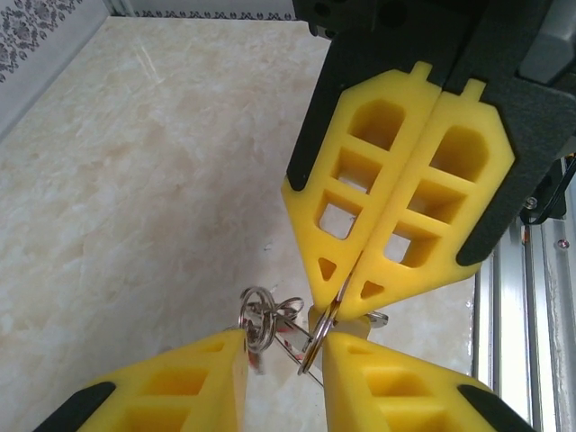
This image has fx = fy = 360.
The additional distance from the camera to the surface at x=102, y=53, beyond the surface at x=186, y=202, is 21.1 cm.
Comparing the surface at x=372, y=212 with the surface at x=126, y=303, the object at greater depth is the surface at x=126, y=303.
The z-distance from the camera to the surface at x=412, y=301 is 34.6 cm.
